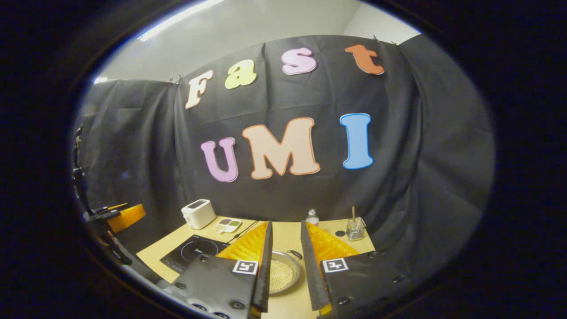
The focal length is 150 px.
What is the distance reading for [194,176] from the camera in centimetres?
78.2

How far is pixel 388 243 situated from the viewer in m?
0.658

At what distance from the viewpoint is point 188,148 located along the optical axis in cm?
74.2

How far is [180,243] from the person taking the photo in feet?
1.697

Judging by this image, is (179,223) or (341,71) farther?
(179,223)

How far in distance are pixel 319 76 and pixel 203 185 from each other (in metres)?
0.985

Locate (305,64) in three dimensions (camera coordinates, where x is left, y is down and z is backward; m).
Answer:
(-0.113, -0.597, -0.575)

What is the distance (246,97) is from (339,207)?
867 mm

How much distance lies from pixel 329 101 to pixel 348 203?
62.2 cm

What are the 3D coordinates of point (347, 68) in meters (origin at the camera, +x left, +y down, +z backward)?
(-0.332, -0.563, -0.530)

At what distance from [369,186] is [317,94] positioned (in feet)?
1.991

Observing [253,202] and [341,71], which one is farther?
[253,202]

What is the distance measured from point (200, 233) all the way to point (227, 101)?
0.924 metres

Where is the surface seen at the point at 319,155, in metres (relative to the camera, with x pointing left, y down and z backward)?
(-0.172, -0.041, -0.683)

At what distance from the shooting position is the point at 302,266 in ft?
1.404

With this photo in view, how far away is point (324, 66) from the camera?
0.558 meters

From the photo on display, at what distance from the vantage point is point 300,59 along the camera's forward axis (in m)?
0.572

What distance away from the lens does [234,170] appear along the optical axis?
0.779 metres

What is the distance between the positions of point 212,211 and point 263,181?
490 millimetres

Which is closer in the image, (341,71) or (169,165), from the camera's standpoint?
(341,71)

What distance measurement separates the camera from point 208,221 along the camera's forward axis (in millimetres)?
809
